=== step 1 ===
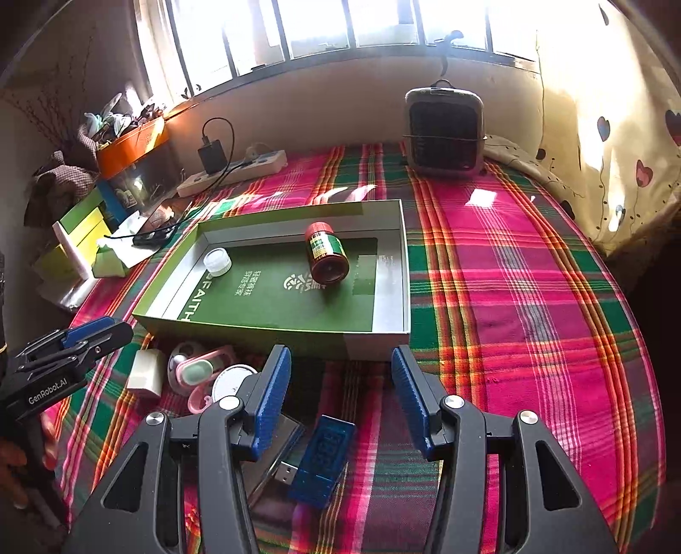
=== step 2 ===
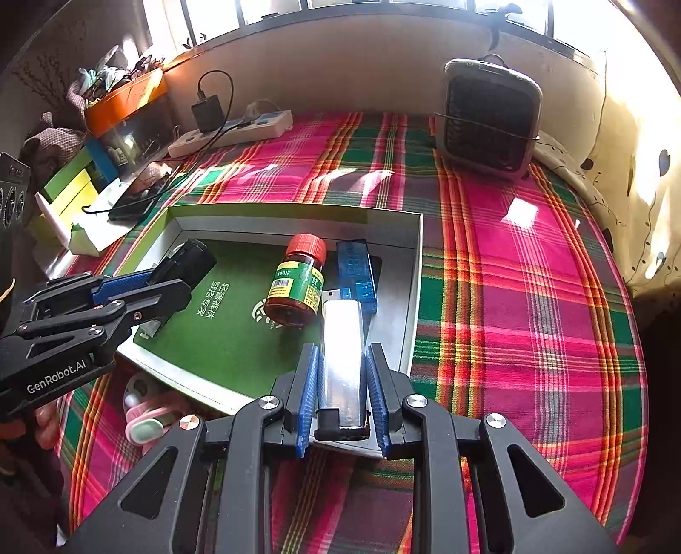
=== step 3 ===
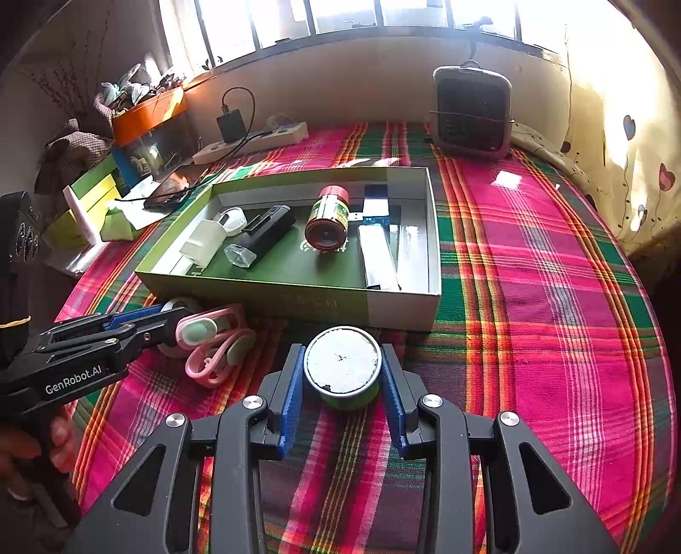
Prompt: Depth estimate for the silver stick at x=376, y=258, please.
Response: The estimated depth of the silver stick at x=376, y=258 from the camera is 17.9 centimeters.

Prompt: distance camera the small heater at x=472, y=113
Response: The small heater at x=472, y=113 lies at roughly 25.8 centimeters from the camera.

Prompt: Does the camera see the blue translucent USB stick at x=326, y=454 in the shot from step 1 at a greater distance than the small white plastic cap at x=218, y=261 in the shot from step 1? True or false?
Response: False.

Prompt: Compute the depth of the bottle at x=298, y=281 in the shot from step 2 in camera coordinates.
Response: In camera coordinates, the bottle at x=298, y=281 in the shot from step 2 has a depth of 15.0 centimeters.

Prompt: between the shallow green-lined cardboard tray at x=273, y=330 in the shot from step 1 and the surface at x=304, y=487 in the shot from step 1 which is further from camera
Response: Of the two, the shallow green-lined cardboard tray at x=273, y=330 in the shot from step 1 and the surface at x=304, y=487 in the shot from step 1, the farther is the shallow green-lined cardboard tray at x=273, y=330 in the shot from step 1.

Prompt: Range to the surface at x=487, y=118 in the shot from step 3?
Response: The estimated depth of the surface at x=487, y=118 in the shot from step 3 from the camera is 25.1 centimeters.

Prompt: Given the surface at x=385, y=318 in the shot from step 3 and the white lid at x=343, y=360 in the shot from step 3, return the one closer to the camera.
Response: Comparing how far the surface at x=385, y=318 in the shot from step 3 and the white lid at x=343, y=360 in the shot from step 3 are from the camera, the nearer is the white lid at x=343, y=360 in the shot from step 3.

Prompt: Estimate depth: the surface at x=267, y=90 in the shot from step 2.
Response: The surface at x=267, y=90 in the shot from step 2 lies at roughly 40.3 centimeters from the camera.

